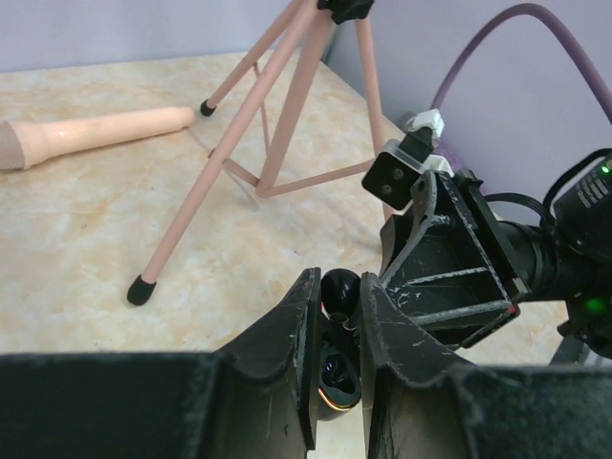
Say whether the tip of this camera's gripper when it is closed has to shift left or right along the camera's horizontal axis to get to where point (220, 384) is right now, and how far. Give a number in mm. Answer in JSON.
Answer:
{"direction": "left", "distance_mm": 20}

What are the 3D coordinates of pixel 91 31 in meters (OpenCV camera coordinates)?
(-0.287, -0.266, 0.573)

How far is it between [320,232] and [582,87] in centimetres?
45.7

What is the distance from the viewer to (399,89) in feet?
2.66

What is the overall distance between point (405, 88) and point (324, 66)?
170 millimetres

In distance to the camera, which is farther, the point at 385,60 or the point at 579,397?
the point at 385,60

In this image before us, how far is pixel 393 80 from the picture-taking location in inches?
31.96

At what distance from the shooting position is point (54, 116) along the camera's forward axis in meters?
0.52

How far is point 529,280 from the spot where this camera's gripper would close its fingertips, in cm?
16.8

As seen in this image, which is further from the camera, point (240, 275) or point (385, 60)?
point (385, 60)

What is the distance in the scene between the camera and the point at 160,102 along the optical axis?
596 mm

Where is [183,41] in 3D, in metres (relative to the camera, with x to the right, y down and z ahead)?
(-0.196, -0.302, 0.678)

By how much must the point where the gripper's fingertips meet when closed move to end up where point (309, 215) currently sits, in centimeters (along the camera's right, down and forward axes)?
(-0.7, -3.8, 39.4)

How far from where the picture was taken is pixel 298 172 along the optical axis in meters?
0.59

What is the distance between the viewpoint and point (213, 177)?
0.36m

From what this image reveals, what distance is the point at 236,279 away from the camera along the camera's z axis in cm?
44.6

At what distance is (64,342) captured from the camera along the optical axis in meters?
0.36

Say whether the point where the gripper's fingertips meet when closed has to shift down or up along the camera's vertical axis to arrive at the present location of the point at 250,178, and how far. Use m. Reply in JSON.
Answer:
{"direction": "up", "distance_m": 0.077}

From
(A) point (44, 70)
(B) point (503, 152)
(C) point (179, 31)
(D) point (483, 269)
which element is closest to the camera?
(D) point (483, 269)

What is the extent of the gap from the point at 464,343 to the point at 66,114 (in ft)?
1.73

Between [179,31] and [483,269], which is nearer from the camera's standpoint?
[483,269]

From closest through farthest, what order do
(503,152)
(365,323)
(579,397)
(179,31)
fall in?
(579,397) < (365,323) < (179,31) < (503,152)

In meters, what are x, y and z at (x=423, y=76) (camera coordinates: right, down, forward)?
(0.222, -0.290, 0.764)

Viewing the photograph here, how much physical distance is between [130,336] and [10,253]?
0.13 m

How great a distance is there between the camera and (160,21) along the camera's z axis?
62.7 cm

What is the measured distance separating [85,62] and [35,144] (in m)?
0.22

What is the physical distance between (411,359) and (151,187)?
1.533 feet
